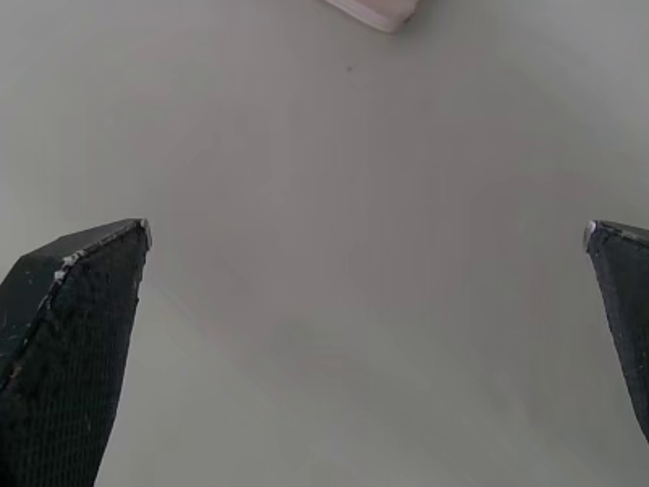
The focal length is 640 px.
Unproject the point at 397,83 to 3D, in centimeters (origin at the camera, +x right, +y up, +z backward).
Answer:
(1.9, 4.3, -16.7)

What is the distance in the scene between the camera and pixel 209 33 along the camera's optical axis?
6.25 inches

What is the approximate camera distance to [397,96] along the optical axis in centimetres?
16.7

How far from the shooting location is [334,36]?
16.6cm

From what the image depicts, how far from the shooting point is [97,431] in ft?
0.260

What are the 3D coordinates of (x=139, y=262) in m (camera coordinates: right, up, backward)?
(-0.029, -0.003, -0.100)

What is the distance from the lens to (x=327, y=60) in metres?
0.164

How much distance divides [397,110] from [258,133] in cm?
3.8

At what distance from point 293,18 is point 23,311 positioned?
4.81 inches

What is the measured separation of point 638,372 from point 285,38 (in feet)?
0.381

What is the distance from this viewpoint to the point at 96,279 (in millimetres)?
79

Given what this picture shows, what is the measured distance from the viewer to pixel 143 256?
102 mm

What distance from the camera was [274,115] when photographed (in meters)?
0.158

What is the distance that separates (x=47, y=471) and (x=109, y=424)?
1.8cm

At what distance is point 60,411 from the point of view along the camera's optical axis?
6.9cm

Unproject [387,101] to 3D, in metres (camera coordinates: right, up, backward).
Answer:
(0.017, 0.038, -0.167)
